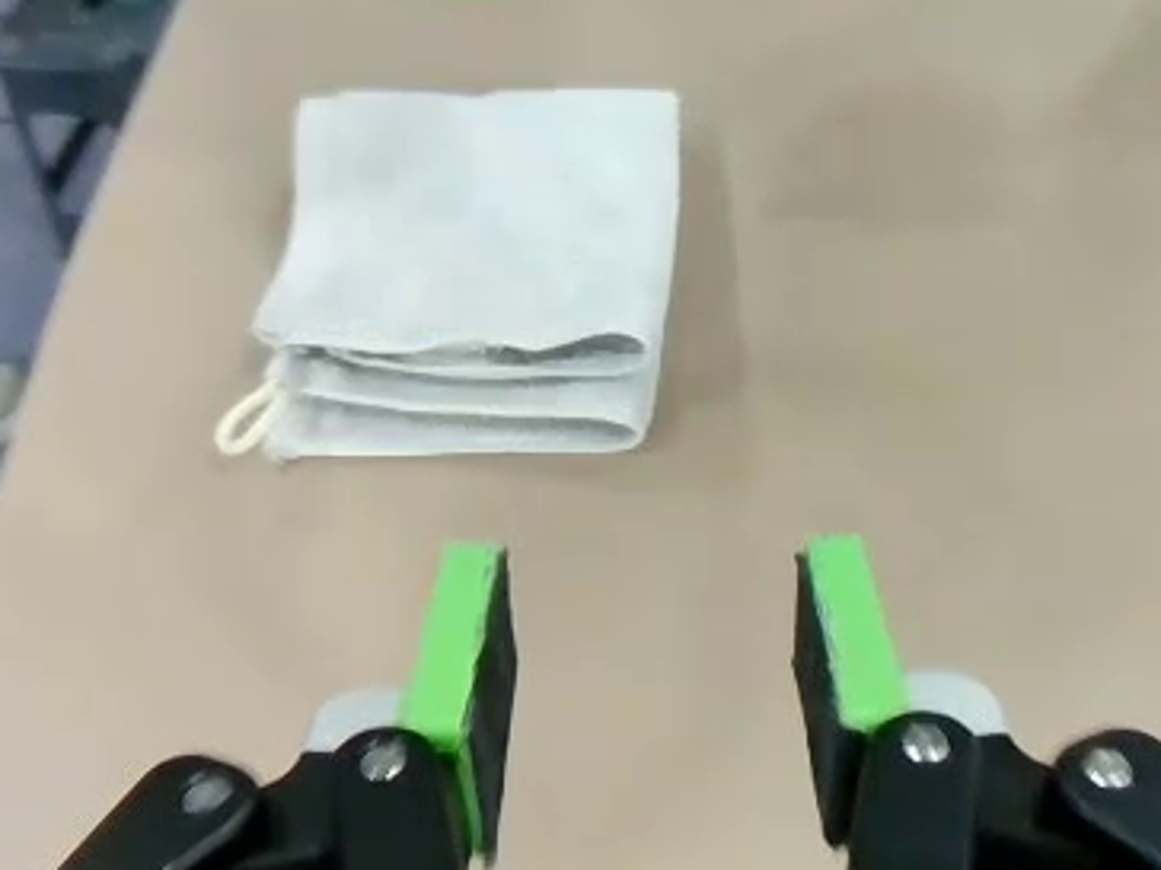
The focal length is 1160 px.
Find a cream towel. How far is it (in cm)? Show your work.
Location: (483, 262)
Endpoints: (275, 274), (671, 274)
Span in pixels = 671 − 275 = 396 px
Real span ≈ 18.1 cm
Depth = focal length × real span / span in pixels = 1160 × 18.1 / 396 = 53.0 cm
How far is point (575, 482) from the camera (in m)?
0.466
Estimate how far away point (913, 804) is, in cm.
9.5
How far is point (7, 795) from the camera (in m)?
0.385
